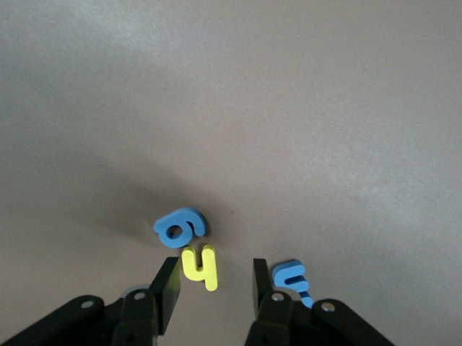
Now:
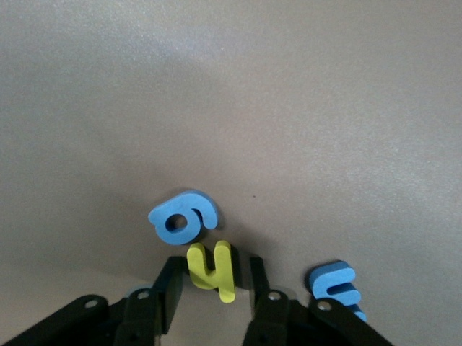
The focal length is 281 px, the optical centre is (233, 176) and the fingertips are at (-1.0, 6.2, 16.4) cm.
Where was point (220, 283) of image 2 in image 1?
[206, 276]
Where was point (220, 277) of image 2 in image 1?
[206, 272]
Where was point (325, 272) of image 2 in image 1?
[283, 268]
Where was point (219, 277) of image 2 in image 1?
[205, 272]
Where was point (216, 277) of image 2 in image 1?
[203, 272]
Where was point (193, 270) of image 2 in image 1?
[186, 267]
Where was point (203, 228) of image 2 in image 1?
[194, 235]
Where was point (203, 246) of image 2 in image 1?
[194, 249]
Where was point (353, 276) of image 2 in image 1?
[303, 271]
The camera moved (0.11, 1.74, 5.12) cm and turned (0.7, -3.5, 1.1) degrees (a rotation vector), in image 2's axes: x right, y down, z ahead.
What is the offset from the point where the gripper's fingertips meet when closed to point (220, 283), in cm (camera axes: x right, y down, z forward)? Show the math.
Match in image 1: (206, 276)
Lens distortion: small
Corrected for the turn = (206, 276) rotated by (-0.7, 3.5, -1.1) degrees = (225, 280)
Disparity in x = 225 - 220 = 5 px, too small to triangulate
Depth ≈ 14.8 cm
Right of the camera = (x - centre x) × depth / focal length = (220 - 233) × 14.8 / 281 = -0.7 cm
Down from the camera = (y - centre y) × depth / focal length = (283 - 176) × 14.8 / 281 = 5.6 cm
From the fingertips = (right, down, depth) - fingertips = (-0.7, 5.6, 14.8) - (-1.0, 6.2, 16.4) = (0.3, -0.6, -1.6) cm
Between the fingers? yes
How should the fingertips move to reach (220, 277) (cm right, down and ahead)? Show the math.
Match in image 1: (206, 272)
Lens distortion: small
Corrected for the turn = (206, 272) rotated by (-0.7, 3.5, -1.1) degrees = (225, 276)
Disparity in x = 225 - 220 = 5 px, too small to triangulate
Depth ≈ 14.8 cm
Right of the camera = (x - centre x) × depth / focal length = (220 - 233) × 14.8 / 281 = -0.7 cm
Down from the camera = (y - centre y) × depth / focal length = (277 - 176) × 14.8 / 281 = 5.3 cm
From the fingertips = (right, down, depth) - fingertips = (-0.7, 5.3, 14.8) - (-1.0, 6.2, 16.4) = (0.3, -0.9, -1.6) cm
Between the fingers? yes
